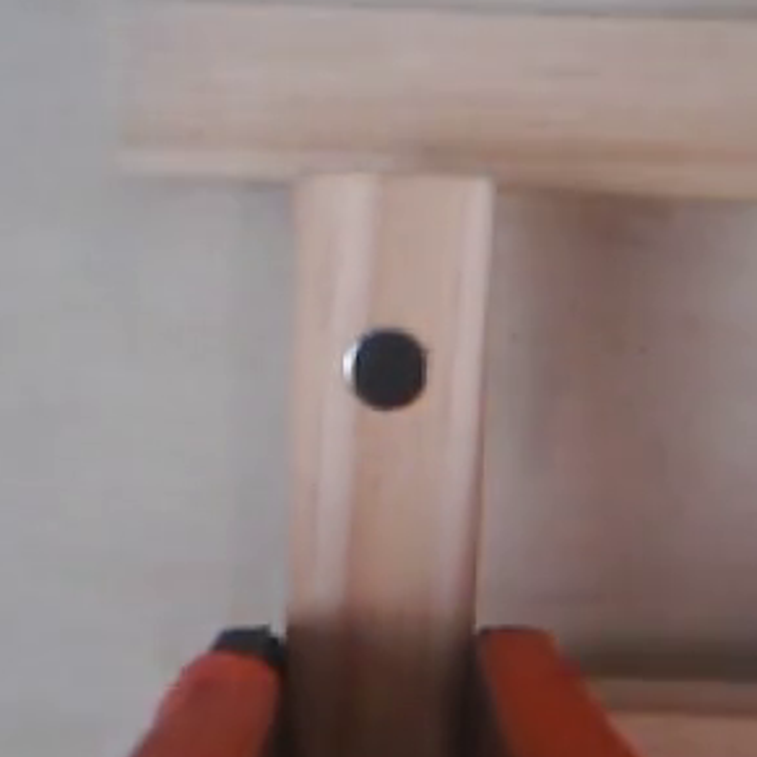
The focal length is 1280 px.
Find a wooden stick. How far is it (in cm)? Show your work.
Location: (396, 253)
Edge pixels: (290, 617), (473, 621)
Size in pixels = sqrt((473 - 290)^2 + (621 - 617)^2) = 183 px
Actual size: about 1.5 cm
Distance = focal length * actual size / size in pixels = 1280 * 1.5 / 183 = 10.5 cm
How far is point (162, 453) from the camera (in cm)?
15.4
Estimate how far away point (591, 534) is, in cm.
16.0
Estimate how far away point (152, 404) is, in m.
0.152
